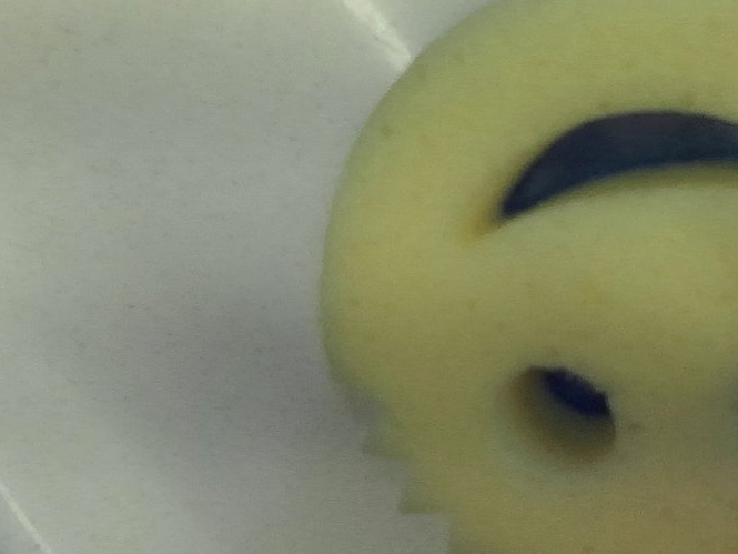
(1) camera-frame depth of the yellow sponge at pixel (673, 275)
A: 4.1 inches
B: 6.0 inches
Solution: B: 6.0 inches
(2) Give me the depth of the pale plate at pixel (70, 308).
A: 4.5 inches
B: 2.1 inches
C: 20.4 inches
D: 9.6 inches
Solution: D: 9.6 inches
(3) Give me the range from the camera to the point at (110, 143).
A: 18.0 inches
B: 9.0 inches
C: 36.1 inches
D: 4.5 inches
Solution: B: 9.0 inches
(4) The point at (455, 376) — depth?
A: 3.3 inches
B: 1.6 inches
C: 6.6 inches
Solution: C: 6.6 inches
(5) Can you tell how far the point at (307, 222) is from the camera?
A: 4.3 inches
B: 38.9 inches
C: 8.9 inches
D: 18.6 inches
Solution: C: 8.9 inches
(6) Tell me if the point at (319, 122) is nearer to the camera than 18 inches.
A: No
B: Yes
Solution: B: Yes
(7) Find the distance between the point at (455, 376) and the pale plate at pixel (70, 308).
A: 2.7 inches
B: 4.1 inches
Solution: B: 4.1 inches
